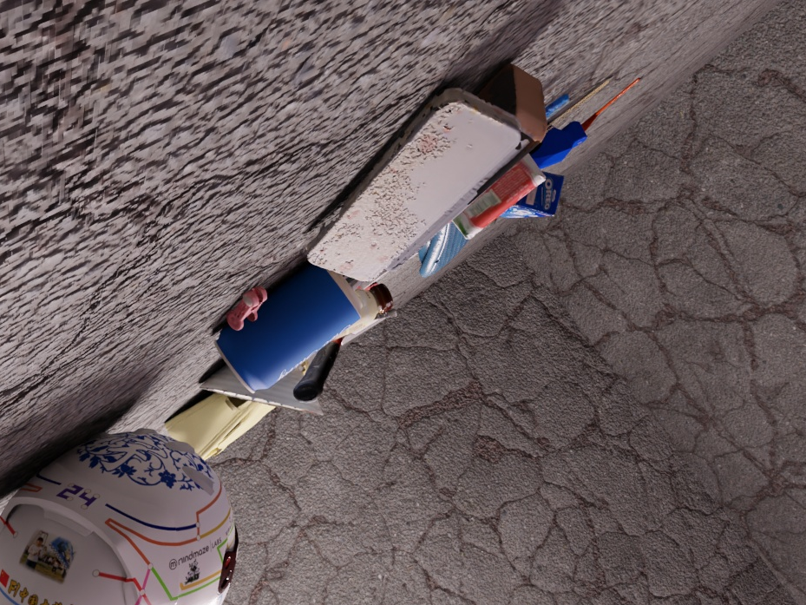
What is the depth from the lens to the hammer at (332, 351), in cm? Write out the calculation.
Edges: (391, 310), (304, 401)
Actual span parallel to the image plane ≈ 18.1 cm
Span in the image = √((391 - 304)² + (401 - 310)²) = 126 px
Focal length ≈ 800 px
Distance = focal length · actual span / span in the image = 800 · 18.1 / 126 = 114.9 cm
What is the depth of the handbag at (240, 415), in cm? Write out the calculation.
Edges: (163, 428), (305, 371)
Actual span parallel to the image plane ≈ 25.1 cm
Span in the image = √((305 - 163)² + (428 - 371)²) = 153 px
Distance = focal length · actual span / span in the image = 800 · 25.1 / 153 = 131.2 cm
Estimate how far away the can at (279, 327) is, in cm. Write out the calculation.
Edges: (229, 366), (341, 280)
Actual span parallel to the image plane ≈ 14.7 cm
Span in the image = √((341 - 229)² + (366 - 280)²) = 141 px
Distance = focal length · actual span / span in the image = 800 · 14.7 / 141 = 83.4 cm
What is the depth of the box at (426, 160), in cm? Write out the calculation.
Edges: (321, 267), (532, 76)
Actual span parallel to the image plane ≈ 23.8 cm
Span in the image = √((532 - 321)² + (267 - 76)²) = 285 px
Distance = focal length · actual span / span in the image = 800 · 23.8 / 285 = 66.8 cm
